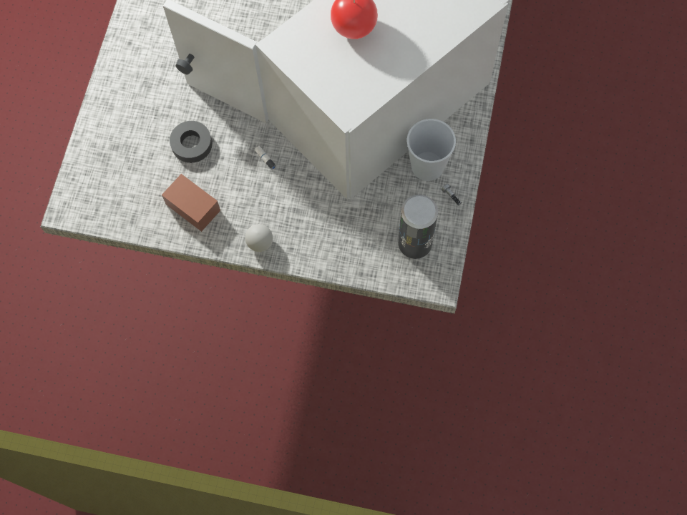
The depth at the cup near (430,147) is 1.63 m.
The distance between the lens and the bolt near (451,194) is 1.60 m.
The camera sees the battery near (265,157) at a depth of 1.63 m.
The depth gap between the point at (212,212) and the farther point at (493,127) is 0.81 m.
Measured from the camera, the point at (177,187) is 1.59 m away.
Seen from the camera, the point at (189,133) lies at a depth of 1.65 m.
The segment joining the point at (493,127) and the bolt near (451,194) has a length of 0.85 m.
